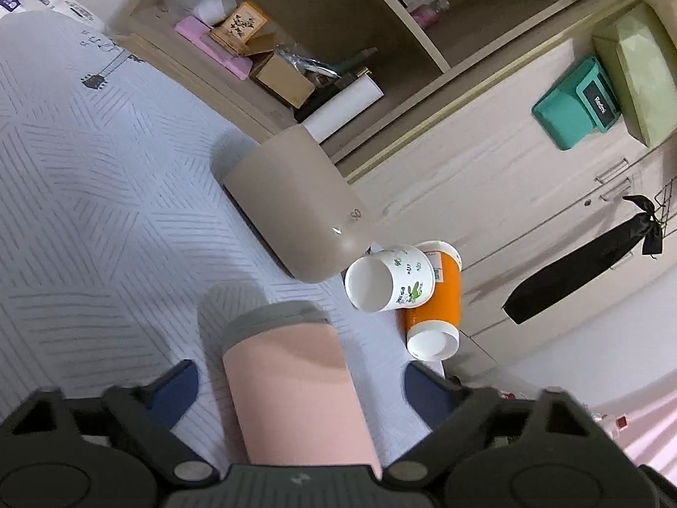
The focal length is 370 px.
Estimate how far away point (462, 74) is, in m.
0.531
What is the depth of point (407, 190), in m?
0.662
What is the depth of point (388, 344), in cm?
36.6
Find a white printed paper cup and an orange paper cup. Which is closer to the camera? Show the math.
White printed paper cup: at (398, 276), depth: about 32.3 cm
Orange paper cup: at (434, 323), depth: about 37.3 cm
Comparison: 32.3 < 37.3
Closer: white printed paper cup
